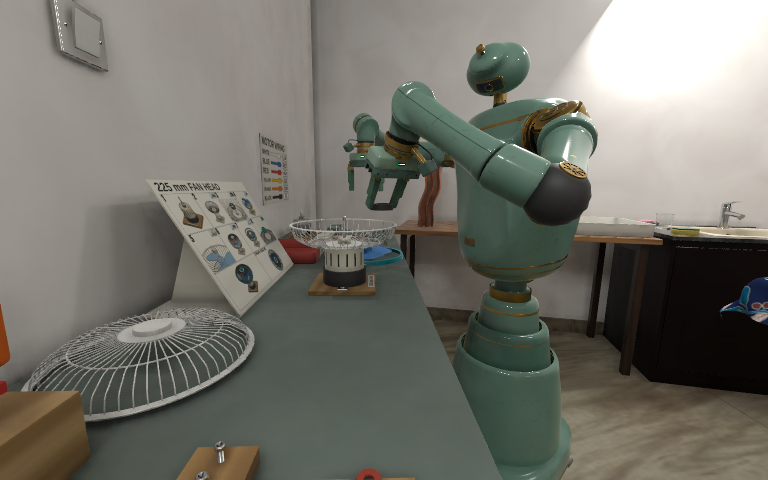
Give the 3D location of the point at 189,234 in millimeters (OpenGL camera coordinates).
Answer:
(-370, 10, -602)

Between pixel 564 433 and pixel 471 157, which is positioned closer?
pixel 471 157

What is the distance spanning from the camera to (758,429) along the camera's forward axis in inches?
55.78

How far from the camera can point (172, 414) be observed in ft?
1.178

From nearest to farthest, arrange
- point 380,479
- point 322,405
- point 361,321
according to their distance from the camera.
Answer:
point 380,479, point 322,405, point 361,321

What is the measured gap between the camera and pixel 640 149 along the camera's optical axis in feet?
6.839

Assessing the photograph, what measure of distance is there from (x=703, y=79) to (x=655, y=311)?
1481mm

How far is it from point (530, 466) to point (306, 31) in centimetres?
268.5

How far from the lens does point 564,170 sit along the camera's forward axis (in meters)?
0.433

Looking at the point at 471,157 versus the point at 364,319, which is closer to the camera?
the point at 471,157

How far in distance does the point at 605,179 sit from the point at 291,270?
2204 millimetres

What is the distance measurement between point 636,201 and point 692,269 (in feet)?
2.188

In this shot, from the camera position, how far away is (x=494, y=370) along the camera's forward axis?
923mm

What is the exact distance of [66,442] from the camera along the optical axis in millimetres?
278

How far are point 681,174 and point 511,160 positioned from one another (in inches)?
94.37

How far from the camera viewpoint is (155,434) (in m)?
0.330

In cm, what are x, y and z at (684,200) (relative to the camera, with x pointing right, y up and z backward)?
(197.2, 25.9, -207.9)

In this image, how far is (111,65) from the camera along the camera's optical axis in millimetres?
572

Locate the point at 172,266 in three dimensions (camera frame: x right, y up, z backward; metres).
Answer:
(-0.500, -0.063, -0.749)

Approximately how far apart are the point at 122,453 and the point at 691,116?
294.0 cm

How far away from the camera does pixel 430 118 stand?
52.8 cm

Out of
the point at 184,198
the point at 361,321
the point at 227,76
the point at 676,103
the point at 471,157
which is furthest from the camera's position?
the point at 676,103
